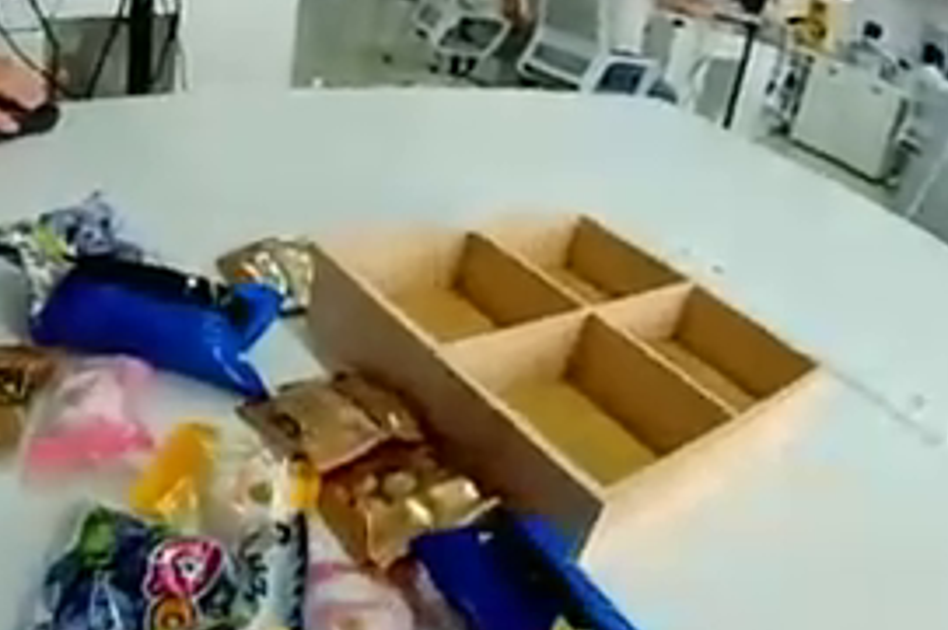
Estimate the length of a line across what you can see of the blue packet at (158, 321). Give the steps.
Physical span ≈ 4.3 cm
Opposite edges: (148, 361), (172, 269)
Span in the image = √((172 − 148)² + (361 − 269)²) = 95 px
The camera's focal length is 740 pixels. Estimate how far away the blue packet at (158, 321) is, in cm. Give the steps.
Depth = focal length × physical span ÷ span in the image = 740 × 4.3 ÷ 95 = 33.5 cm
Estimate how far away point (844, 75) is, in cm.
446.3
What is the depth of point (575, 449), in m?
0.334
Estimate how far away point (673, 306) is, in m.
0.417
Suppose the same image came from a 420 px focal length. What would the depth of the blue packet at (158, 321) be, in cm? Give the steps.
Depth = focal length × physical span ÷ span in the image = 420 × 4.3 ÷ 95 = 19.0 cm
